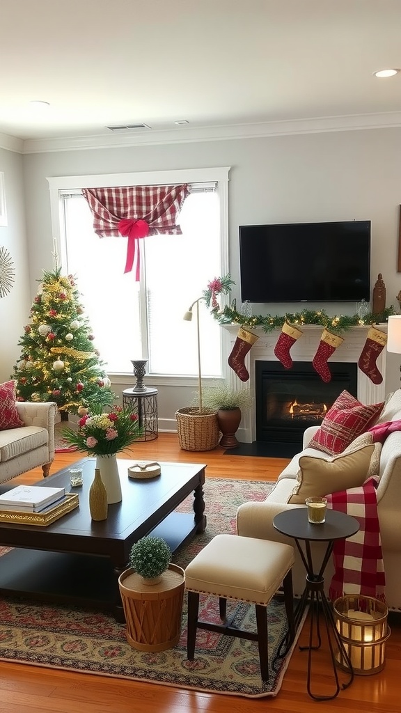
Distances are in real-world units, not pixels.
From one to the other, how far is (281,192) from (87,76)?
87.4 inches

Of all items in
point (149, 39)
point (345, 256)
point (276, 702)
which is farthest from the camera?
point (345, 256)

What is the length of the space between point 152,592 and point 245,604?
672 millimetres

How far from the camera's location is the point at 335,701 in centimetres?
243

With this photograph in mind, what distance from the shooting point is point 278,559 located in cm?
264

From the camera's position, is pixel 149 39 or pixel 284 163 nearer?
pixel 149 39

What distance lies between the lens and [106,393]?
20.9 feet

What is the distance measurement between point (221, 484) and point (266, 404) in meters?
1.47

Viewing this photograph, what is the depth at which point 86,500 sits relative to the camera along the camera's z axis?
11.6 feet

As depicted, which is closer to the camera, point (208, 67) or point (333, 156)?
point (208, 67)

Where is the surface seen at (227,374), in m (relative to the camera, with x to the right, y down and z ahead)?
(0.27, 0.17, 6.38)

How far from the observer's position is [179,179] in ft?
20.7

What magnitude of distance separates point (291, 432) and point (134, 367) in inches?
65.2

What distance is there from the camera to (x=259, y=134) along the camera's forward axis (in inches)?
236

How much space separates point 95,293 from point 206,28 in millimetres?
3612

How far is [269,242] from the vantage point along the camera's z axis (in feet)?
19.7

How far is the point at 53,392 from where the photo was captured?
605cm

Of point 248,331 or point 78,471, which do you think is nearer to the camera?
point 78,471

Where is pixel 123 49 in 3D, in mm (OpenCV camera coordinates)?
(-463, -1846, 3916)

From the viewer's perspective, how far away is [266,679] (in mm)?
2547

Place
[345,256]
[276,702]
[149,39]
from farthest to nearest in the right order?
[345,256] → [149,39] → [276,702]

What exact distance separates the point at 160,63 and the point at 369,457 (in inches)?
112

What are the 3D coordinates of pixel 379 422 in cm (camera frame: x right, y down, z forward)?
(108, 40, 394)
